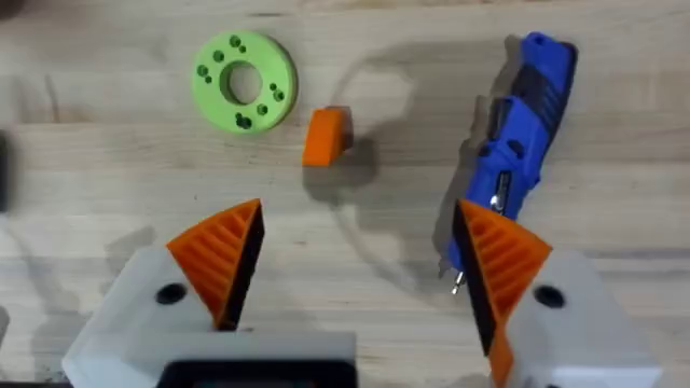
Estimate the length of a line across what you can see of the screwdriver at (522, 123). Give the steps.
Actual size ≈ 5.3 cm
Endpoints: (489, 111), (554, 136)
Apparent size = √((554 - 489)² + (136 - 111)²) = 70 px
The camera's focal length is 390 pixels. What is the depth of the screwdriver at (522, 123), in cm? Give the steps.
Distance = focal length × actual size / apparent size = 390 × 5.3 / 70 = 29.5 cm
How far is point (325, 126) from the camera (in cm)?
29.3
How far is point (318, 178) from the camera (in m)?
0.368
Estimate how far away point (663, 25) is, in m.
0.320
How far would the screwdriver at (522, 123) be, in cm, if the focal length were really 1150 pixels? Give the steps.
Distance = focal length × actual size / apparent size = 1150 × 5.3 / 70 = 87.1 cm
